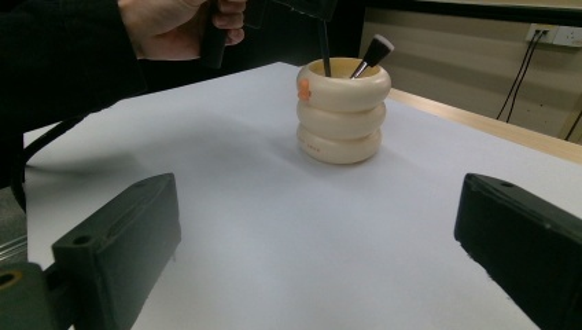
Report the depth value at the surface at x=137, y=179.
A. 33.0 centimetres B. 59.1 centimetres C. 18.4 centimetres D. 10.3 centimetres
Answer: A
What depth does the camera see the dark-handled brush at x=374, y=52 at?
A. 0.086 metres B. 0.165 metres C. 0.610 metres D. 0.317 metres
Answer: D
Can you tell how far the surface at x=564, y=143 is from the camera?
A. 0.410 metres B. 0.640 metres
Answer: A
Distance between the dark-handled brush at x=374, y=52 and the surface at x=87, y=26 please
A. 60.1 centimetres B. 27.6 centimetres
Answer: B
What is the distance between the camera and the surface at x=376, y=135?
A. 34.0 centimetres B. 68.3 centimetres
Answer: A
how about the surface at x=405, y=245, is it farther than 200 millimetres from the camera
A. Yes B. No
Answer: A
